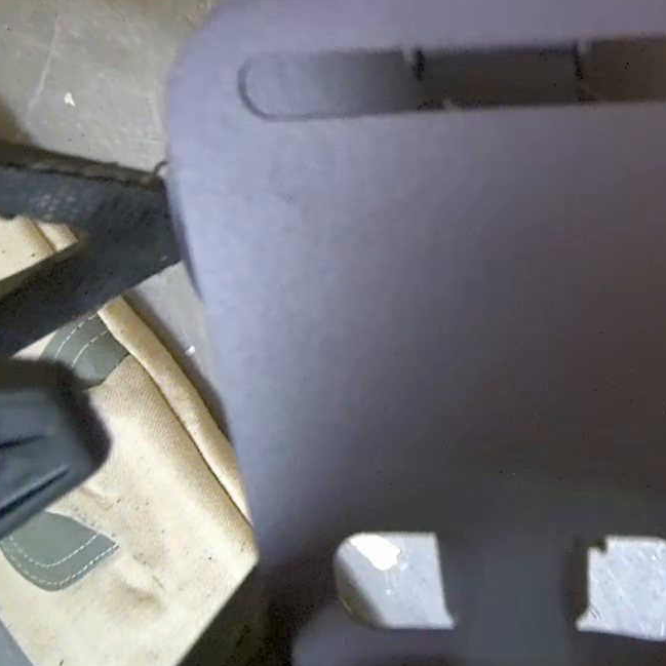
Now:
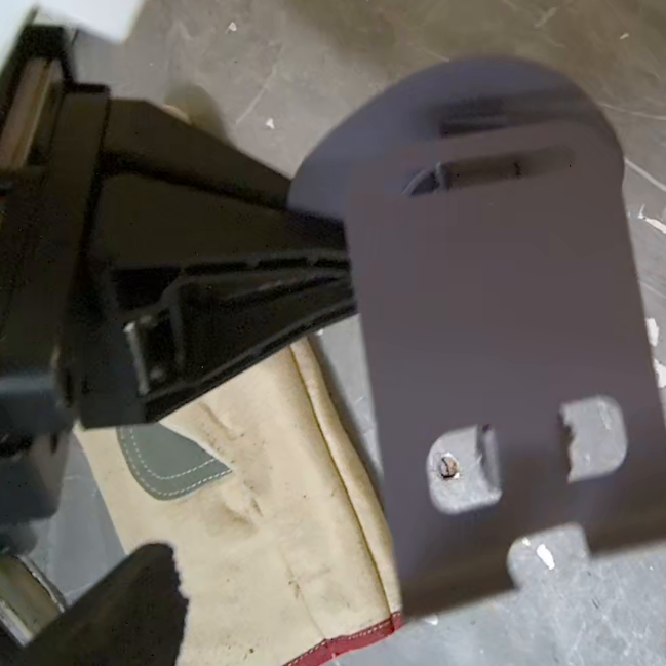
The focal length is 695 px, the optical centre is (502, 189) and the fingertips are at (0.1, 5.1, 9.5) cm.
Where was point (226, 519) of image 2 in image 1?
[129, 600]
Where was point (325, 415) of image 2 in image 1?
[211, 446]
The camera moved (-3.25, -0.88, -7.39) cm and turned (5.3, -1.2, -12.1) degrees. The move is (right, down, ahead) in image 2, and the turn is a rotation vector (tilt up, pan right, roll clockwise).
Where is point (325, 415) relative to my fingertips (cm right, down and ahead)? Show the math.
In image 1: (211, 446)
Lens distortion: small
Without the rotation = (211, 446) rotated by (-5.3, 1.2, 12.1) degrees = (163, 450)
Shift in x = 163 − 325 = -162 px
Pixels from centre = 163 − 502 = -339 px
Depth = (focal length × move right − pixels from centre × move ahead) ÷ shift = (695 × (-3.25) − (-339) × (-7.39)) ÷ (-162) = (-2258.75 − 2505.21) ÷ (-162) = -4763.96 ÷ (-162) = 29.4 cm
Right of the camera ≈ -7.5 cm
Down from the camera ≈ 8.9 cm
From the fingertips = (right, down, depth) − fingertips = (-7.5, 8.9, 29.4) − (0.1, 5.1, 9.5) = (-7.6, 3.8, 19.9) cm
Would closing now pinch that exact spot? no
